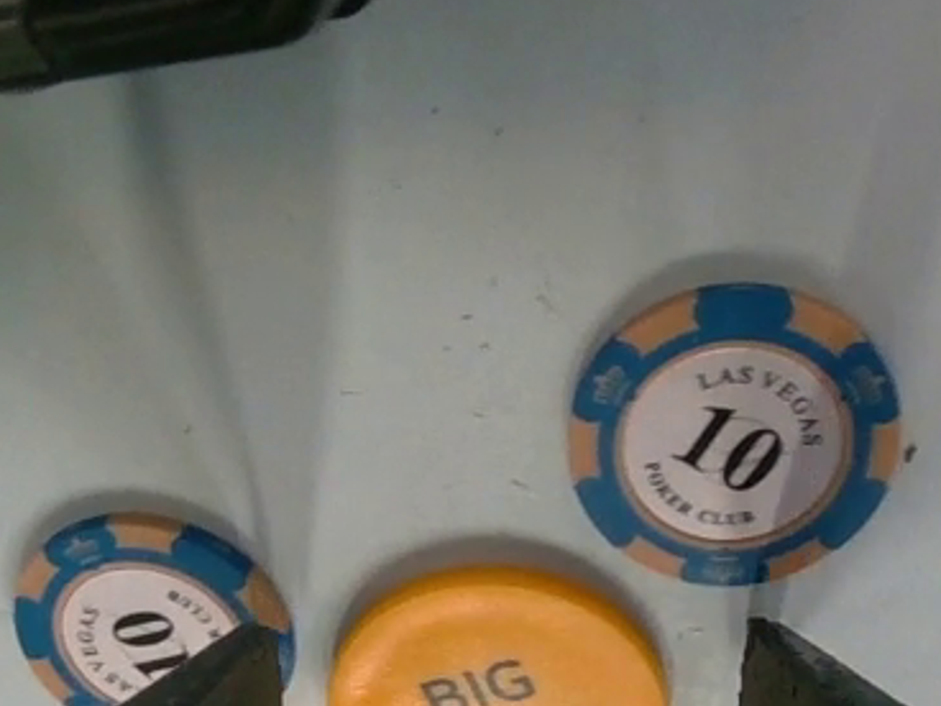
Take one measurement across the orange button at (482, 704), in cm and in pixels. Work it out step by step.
Real span: about 4.7 cm
Edge pixels: (331, 704), (666, 704)
Apparent span = 666 - 331 = 335 px
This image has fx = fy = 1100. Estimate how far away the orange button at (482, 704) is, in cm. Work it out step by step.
Distance = focal length * real span / apparent span = 1100 * 4.7 / 335 = 15.4 cm
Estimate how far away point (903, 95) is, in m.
0.113
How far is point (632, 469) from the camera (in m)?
0.135
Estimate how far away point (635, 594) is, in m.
0.148
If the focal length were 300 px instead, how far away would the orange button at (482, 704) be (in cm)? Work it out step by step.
Distance = focal length * real span / apparent span = 300 * 4.7 / 335 = 4.2 cm
